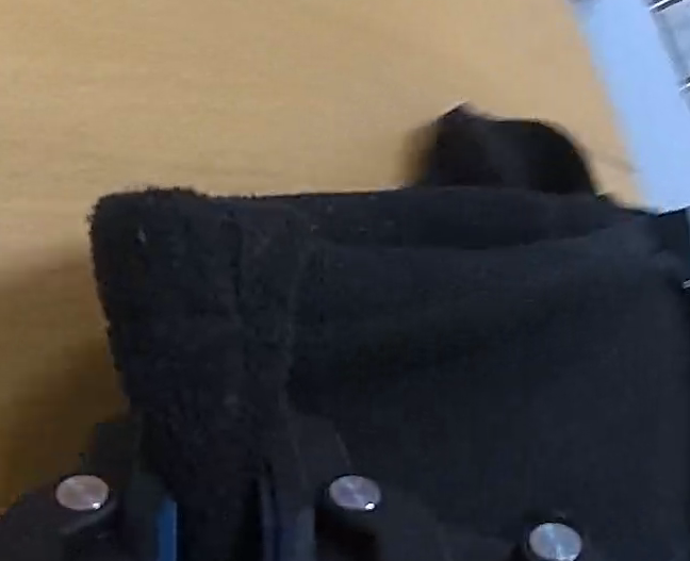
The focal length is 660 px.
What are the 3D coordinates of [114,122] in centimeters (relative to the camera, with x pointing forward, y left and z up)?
(15.2, 5.6, 3.8)

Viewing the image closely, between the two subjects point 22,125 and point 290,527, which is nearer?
point 290,527

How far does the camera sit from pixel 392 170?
0.262 m

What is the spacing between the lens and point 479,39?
1.372ft

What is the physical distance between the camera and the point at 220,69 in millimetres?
192

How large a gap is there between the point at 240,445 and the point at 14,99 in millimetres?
93

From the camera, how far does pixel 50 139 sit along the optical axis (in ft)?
0.445

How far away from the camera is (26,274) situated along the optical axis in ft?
0.406

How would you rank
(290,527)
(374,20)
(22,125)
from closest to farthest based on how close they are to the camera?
(290,527) < (22,125) < (374,20)

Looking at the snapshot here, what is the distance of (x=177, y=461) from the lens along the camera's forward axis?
0.284 feet

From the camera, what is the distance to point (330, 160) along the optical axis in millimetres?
227

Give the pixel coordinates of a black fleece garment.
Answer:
(446,322)

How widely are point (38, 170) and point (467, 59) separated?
1.023 feet

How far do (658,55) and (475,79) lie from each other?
1.485 m

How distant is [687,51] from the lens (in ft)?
4.976

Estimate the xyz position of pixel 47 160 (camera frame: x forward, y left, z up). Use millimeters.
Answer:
(134, 65, 26)

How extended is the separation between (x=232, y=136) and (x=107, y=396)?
0.088m
